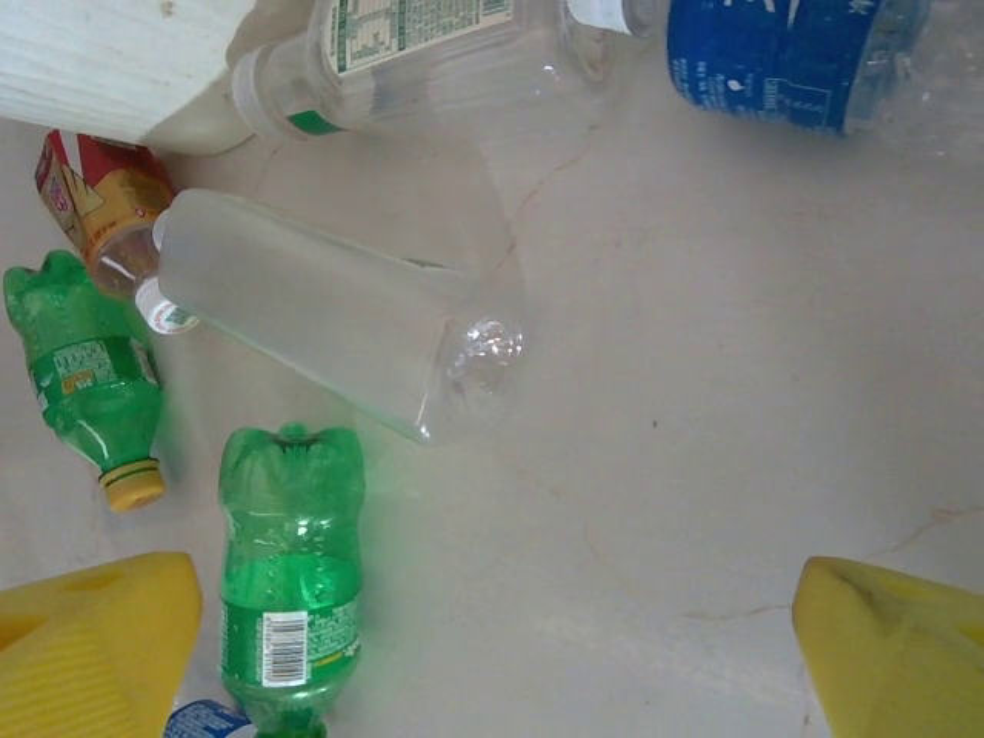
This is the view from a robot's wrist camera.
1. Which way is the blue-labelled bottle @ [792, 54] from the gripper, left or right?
Should be right.
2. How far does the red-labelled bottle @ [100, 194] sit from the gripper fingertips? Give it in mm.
It measures 328 mm.
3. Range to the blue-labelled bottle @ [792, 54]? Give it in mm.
136 mm.
